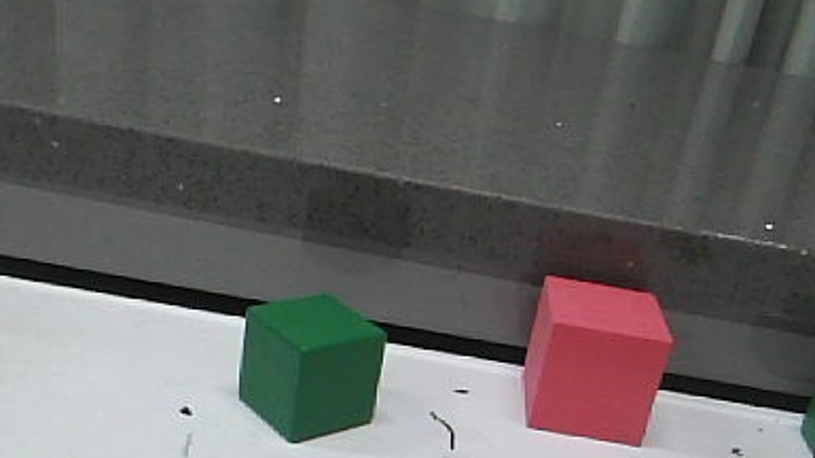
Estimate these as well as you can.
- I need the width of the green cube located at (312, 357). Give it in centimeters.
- Approx. 6.4 cm
